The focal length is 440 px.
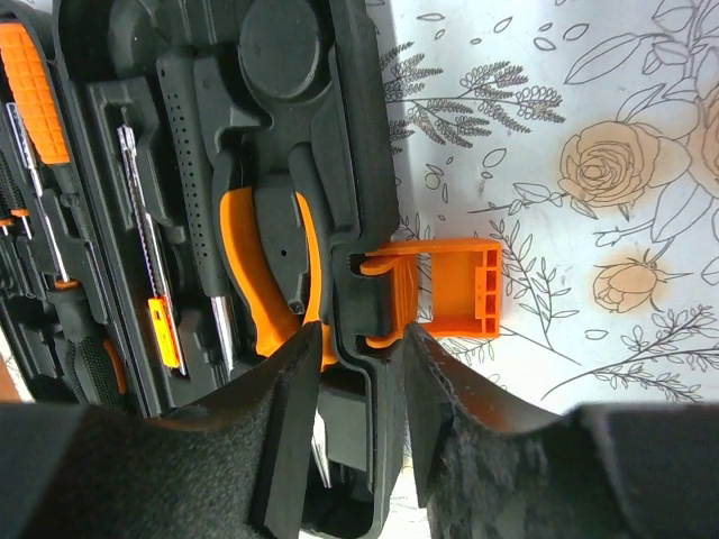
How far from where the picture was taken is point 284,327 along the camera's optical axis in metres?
0.190

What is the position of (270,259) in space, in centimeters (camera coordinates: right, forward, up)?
(-3.9, 18.5, 0.6)

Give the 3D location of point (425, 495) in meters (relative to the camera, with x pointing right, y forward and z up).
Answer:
(0.012, 0.088, -0.044)

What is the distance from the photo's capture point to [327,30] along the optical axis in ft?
0.478

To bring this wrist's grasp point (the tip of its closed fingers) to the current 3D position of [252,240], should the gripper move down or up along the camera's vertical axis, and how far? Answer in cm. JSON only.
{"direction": "up", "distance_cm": 3.3}

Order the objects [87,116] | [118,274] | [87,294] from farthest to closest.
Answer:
[87,294] > [118,274] > [87,116]

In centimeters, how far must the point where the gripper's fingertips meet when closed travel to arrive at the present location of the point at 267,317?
5.6

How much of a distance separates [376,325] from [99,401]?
217 millimetres

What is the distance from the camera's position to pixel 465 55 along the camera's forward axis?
143 mm

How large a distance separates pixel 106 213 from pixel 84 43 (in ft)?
0.244

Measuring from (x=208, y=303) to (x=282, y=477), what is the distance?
0.163m

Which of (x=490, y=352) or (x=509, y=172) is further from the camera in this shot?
(x=490, y=352)

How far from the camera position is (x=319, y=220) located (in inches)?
6.20

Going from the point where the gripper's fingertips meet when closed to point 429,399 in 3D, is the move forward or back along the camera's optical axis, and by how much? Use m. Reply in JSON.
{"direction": "back", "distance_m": 0.065}

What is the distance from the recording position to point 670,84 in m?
0.121

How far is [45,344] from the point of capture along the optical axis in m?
0.305

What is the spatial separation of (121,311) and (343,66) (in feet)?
0.592

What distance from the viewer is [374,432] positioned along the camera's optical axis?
0.174m

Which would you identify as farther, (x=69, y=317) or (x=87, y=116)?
(x=69, y=317)

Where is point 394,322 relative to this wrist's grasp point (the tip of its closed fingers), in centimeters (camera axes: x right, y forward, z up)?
(1.2, 0.9, 0.1)

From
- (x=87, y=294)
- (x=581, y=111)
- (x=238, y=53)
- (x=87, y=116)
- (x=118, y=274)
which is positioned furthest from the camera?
(x=87, y=294)

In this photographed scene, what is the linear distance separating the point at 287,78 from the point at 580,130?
99 millimetres

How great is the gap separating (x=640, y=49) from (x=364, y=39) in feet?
0.261

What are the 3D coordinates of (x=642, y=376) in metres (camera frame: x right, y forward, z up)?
(0.096, 0.150, -0.035)

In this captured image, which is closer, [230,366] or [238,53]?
[238,53]

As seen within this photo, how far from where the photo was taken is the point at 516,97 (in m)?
0.140

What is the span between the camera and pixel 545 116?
0.138 meters
